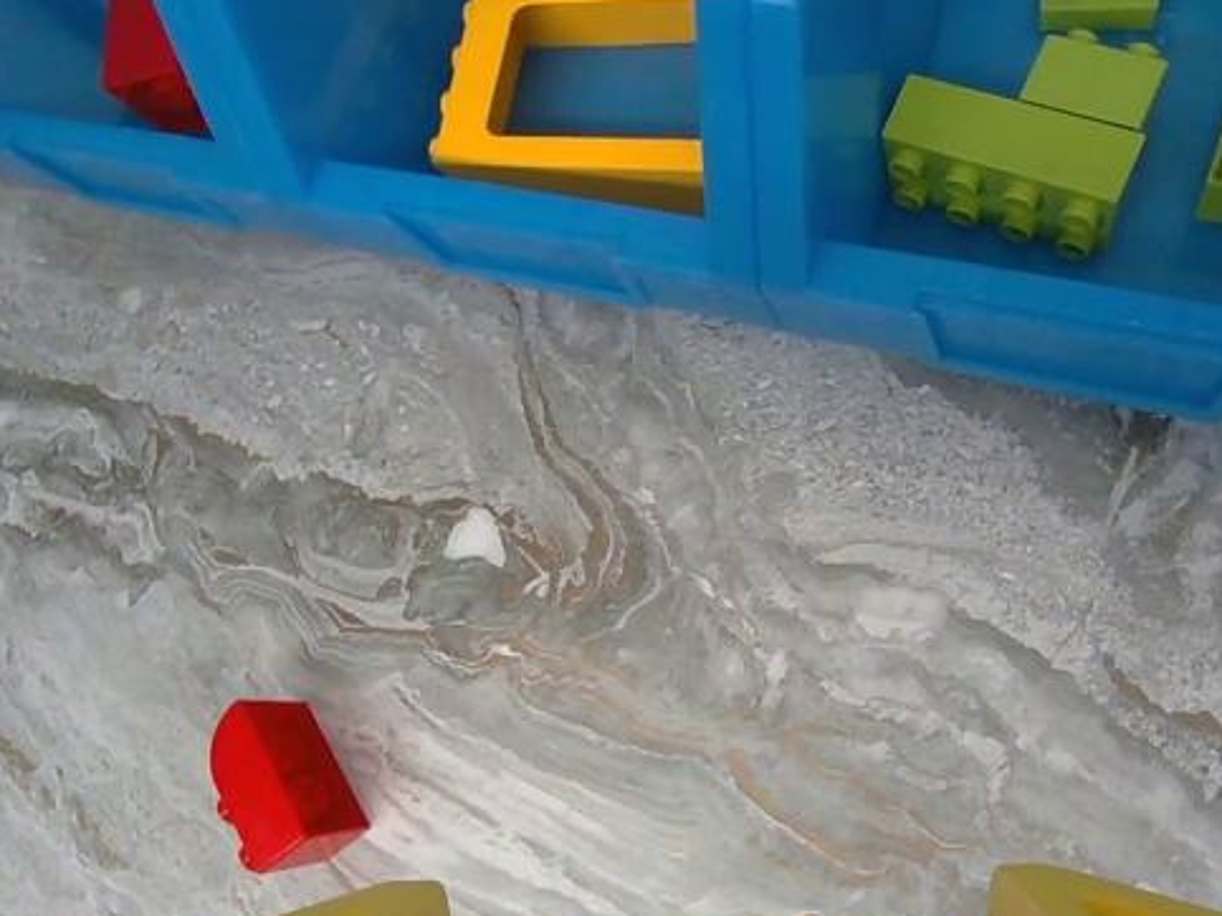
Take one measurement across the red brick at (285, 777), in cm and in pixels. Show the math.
Physical span: about 3.7 cm
Edges: (218, 812), (335, 753)
Apparent span = sqrt((335 - 218)^2 + (812 - 753)^2) = 131 px
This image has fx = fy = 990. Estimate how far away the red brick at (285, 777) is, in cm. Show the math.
Distance from the camera = focal length * physical span / apparent span = 990 * 3.7 / 131 = 28.0 cm
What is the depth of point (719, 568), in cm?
29.0
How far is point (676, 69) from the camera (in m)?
0.311
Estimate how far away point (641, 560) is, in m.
0.296
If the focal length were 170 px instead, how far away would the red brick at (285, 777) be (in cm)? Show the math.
Distance from the camera = focal length * physical span / apparent span = 170 * 3.7 / 131 = 4.8 cm
